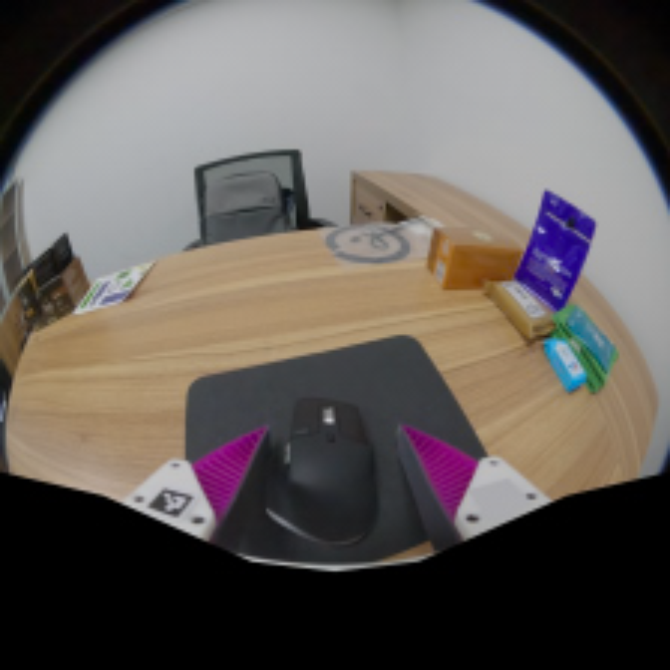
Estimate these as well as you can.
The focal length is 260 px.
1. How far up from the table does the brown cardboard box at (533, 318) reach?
I'd say 3.4 cm.
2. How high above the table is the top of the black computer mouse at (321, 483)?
It reaches 4.1 cm.
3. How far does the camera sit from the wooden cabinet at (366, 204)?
About 104.5 cm.
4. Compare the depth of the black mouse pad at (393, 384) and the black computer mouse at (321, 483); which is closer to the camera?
The black computer mouse is the nearer one.
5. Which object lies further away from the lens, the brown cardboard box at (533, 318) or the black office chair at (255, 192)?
The black office chair is more distant.
